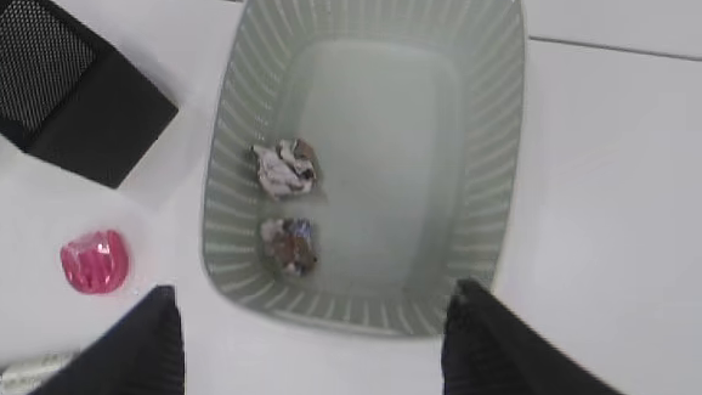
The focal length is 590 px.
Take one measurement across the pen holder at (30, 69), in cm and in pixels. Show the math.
Actual size: about 6.9 cm
Edge pixels: (15, 143), (99, 36)
Size in pixels = sqrt((99 - 15)^2 + (143 - 36)^2) = 136 px
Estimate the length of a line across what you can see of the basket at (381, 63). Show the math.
Actual size: about 15.9 cm
Edge pixels: (218, 109), (516, 155)
Size in pixels = sqrt((516 - 218)^2 + (155 - 109)^2) = 302 px
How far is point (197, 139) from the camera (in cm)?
41.0
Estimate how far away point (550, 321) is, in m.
0.37
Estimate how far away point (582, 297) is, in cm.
37.0
